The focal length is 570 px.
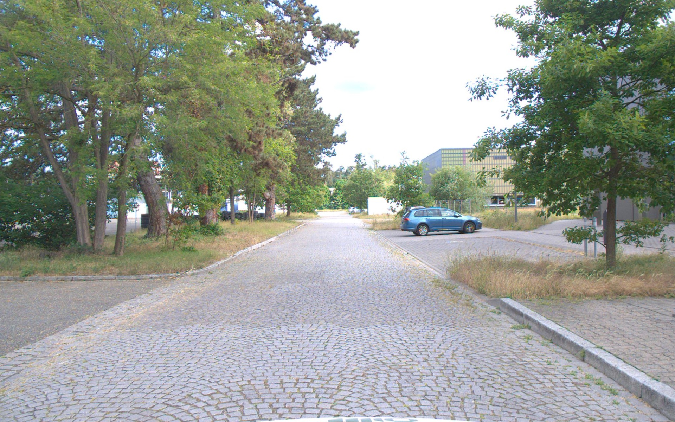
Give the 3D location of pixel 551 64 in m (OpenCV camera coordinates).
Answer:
(3.64, -2.37, 9.91)

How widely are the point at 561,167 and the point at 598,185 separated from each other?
1.01 metres

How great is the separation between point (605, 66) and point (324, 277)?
674 centimetres

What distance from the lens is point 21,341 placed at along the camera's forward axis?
23.3ft

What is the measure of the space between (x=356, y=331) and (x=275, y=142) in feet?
104

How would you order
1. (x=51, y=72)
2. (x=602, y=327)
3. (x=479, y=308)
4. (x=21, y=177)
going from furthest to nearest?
(x=21, y=177)
(x=51, y=72)
(x=479, y=308)
(x=602, y=327)

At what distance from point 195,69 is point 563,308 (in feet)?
31.9

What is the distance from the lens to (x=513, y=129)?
36.0ft

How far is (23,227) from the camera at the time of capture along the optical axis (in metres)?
17.8

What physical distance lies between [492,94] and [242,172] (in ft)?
98.5

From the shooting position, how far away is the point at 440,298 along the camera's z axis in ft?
31.5

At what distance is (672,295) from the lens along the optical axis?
27.9 ft

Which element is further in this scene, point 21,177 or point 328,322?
point 21,177

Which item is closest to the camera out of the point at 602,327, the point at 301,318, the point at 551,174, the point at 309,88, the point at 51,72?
the point at 602,327

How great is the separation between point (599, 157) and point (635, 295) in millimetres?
2418

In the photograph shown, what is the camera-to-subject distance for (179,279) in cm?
1351

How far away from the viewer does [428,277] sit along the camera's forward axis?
41.6ft

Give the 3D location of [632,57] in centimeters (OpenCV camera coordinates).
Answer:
(520, -257, 1020)

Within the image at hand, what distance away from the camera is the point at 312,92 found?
57.2 meters

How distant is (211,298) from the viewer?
1002 cm

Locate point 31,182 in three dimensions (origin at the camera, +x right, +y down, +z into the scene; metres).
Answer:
(-10.15, -0.78, 18.47)

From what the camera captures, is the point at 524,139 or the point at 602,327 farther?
the point at 524,139

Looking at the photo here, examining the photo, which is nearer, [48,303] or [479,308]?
[479,308]
